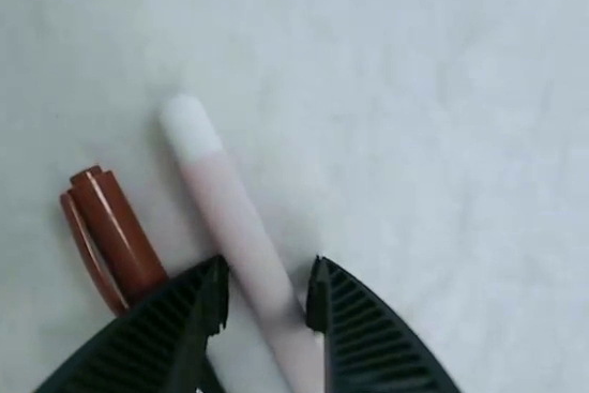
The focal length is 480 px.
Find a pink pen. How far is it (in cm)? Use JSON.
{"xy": [226, 210], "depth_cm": 12.9}
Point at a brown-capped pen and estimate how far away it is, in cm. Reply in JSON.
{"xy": [112, 231], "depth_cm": 12.8}
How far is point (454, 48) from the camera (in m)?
0.132
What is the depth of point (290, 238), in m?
0.136
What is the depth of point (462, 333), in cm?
14.2
